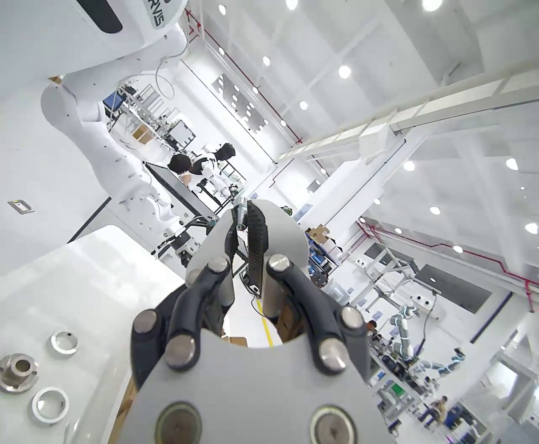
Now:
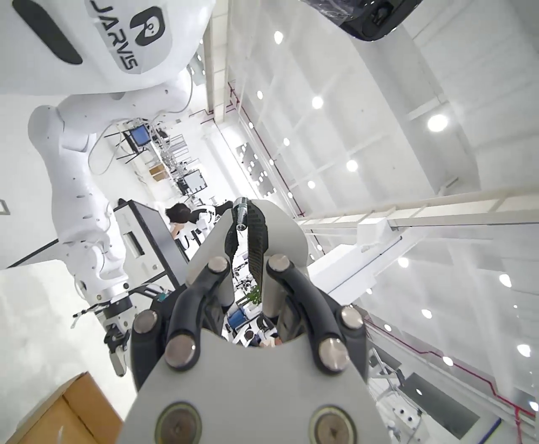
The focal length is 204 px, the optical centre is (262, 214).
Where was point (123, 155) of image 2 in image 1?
hidden
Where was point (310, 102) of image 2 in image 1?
[284, 3]
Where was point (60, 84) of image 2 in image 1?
[102, 54]
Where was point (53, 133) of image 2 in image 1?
[71, 109]
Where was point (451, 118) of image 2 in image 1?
out of view
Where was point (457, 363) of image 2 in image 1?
[467, 249]
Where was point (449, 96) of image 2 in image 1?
out of view
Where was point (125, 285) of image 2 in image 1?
[180, 222]
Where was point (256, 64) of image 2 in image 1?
out of view
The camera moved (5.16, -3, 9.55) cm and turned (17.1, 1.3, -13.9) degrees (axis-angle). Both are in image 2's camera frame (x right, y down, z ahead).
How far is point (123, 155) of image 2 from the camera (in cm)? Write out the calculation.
Match in image 1: hidden, so can't triangulate
Depth ≈ 460.2 cm
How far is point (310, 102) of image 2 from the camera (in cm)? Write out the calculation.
Match in image 1: (284, 3)
Lens distortion: too large to triangulate
Depth ≈ 365.0 cm
